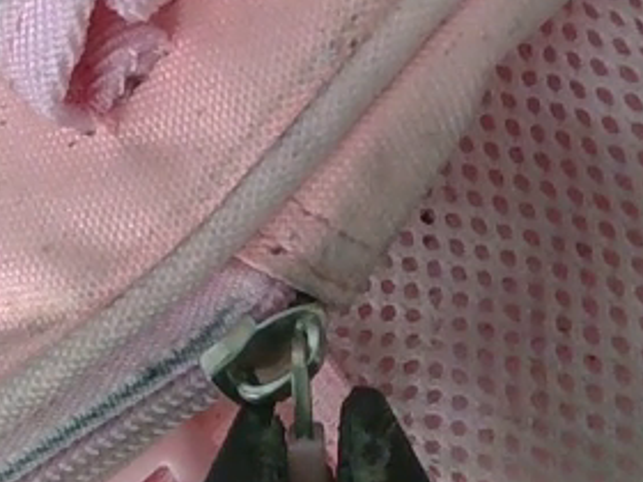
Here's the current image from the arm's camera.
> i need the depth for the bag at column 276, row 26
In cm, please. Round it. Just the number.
10
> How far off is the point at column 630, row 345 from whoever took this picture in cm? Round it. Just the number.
12
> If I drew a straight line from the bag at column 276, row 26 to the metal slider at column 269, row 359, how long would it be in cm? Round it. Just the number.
4
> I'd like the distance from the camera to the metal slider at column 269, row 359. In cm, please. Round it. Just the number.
11
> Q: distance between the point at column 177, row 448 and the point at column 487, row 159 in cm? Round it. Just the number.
6
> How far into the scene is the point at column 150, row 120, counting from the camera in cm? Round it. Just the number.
11
